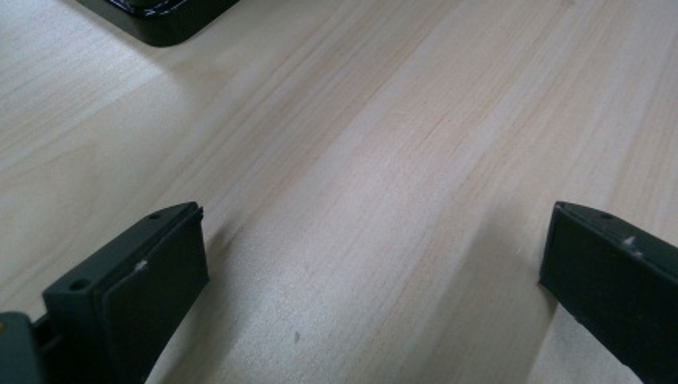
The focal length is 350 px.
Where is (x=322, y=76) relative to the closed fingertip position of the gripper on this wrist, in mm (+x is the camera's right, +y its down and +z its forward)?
(-16, -51, 16)

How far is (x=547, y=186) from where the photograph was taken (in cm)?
11.0

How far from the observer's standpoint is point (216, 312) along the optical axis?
0.306ft

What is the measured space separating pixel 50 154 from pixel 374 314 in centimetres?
11.7

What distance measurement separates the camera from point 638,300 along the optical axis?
0.193ft

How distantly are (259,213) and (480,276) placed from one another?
0.067 m

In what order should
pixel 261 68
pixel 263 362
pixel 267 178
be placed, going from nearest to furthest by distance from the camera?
pixel 263 362, pixel 267 178, pixel 261 68

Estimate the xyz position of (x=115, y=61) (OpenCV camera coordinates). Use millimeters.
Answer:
(-87, -51, 133)

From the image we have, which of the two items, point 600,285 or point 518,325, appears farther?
point 518,325

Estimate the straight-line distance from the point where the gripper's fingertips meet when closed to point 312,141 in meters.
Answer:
0.031

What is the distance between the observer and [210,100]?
0.125 m

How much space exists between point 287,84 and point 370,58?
0.111 ft

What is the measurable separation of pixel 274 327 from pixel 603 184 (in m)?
0.110

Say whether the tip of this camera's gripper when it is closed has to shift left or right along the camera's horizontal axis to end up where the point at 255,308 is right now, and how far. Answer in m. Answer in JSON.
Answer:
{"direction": "left", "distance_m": 0.033}

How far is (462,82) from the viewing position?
0.129m

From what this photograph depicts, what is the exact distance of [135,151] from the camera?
115 mm

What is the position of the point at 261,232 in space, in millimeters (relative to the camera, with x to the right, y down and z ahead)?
(-23, 12, 103)

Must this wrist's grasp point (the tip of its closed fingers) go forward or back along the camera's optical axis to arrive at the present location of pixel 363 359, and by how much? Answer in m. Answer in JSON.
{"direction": "back", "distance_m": 0.025}

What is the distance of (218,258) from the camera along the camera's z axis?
3.93 inches

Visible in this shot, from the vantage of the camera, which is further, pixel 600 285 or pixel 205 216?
pixel 205 216

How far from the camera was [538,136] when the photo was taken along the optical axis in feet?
0.389

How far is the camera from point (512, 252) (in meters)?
0.101

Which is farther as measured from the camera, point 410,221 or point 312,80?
point 312,80

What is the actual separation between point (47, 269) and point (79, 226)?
14mm

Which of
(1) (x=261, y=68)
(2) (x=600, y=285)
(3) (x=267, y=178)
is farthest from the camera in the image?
(1) (x=261, y=68)

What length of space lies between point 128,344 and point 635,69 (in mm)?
181

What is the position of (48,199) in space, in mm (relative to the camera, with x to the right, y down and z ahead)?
(-91, 2, 107)
